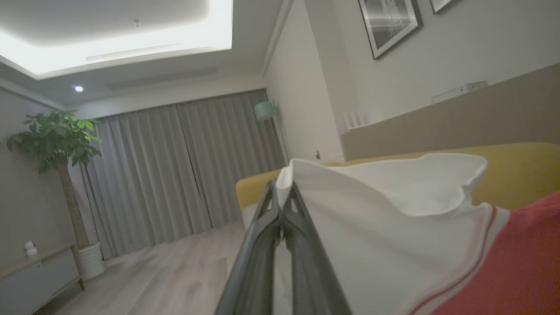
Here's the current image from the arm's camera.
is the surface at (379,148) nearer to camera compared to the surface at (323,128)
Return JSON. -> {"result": true}
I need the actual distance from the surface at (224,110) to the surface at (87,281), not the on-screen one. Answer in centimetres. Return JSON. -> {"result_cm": 289}
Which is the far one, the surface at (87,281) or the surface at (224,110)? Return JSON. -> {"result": "surface at (224,110)"}
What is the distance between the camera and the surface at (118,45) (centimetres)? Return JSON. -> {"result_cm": 242}
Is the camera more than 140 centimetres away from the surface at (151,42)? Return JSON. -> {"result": true}
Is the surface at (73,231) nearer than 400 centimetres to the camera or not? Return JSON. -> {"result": true}
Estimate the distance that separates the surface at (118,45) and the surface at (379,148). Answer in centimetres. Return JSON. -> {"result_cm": 304}
